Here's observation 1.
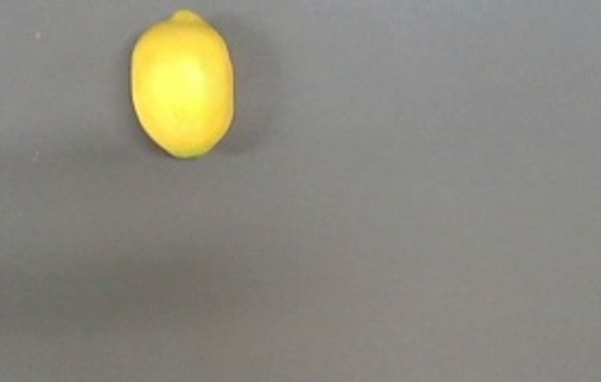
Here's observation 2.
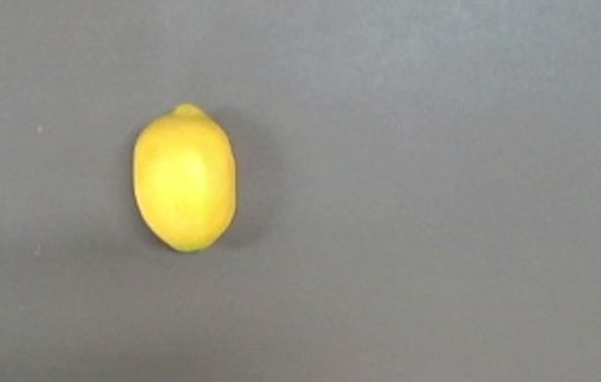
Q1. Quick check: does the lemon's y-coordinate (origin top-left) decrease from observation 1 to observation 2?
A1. no

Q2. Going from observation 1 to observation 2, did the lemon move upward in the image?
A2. no

